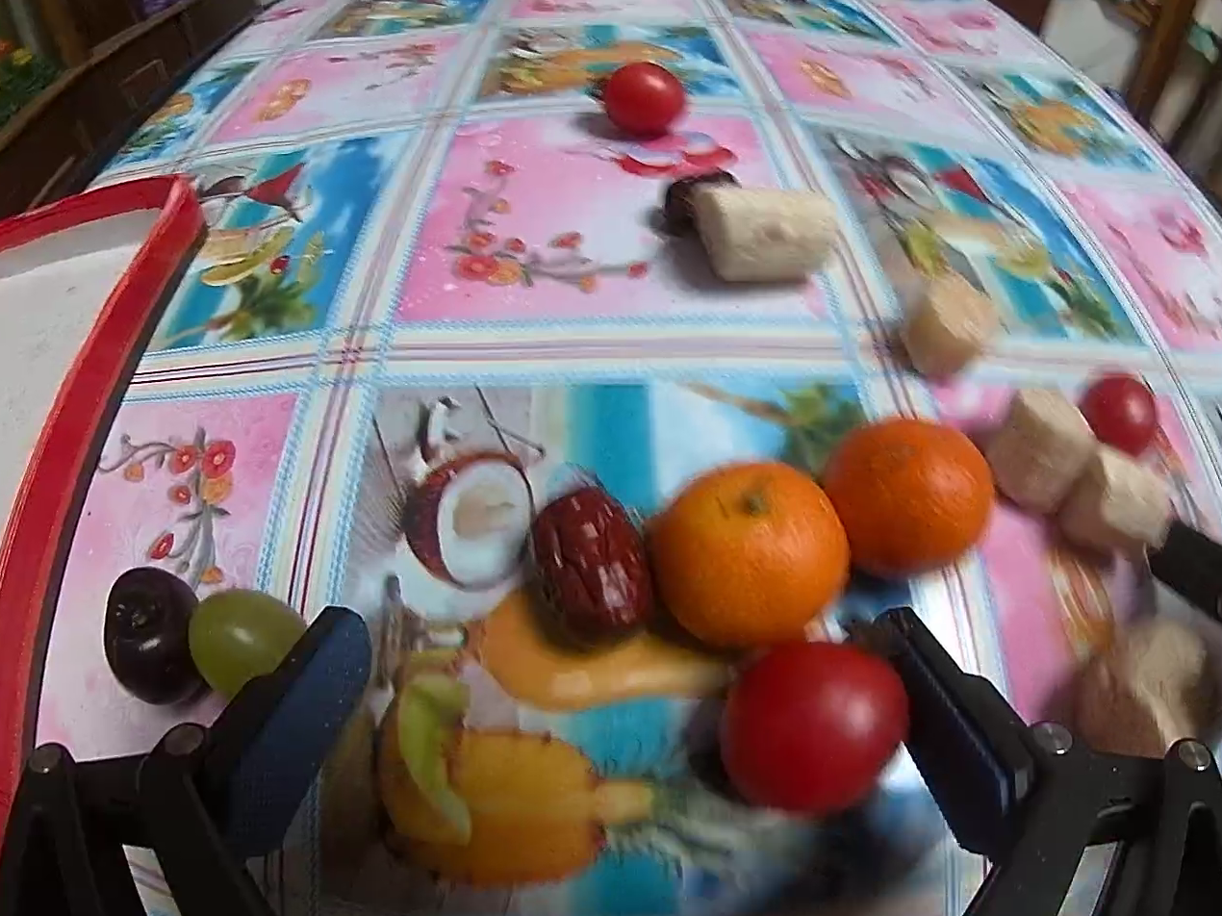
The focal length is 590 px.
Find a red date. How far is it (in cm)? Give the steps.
Location: (586, 546)
Opposite edges: (572, 492), (612, 642)
Apparent size = sqrt((612 - 572)^2 + (642 - 492)^2) = 155 px
Physical size: about 2.9 cm
Depth = focal length * physical size / apparent size = 590 * 2.9 / 155 = 11.0 cm
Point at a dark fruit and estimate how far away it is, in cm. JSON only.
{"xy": [153, 606], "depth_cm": 9.1}
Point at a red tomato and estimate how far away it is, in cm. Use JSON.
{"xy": [816, 720], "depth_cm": 8.1}
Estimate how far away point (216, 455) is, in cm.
13.4
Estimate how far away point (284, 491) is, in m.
0.13
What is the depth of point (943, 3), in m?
0.38
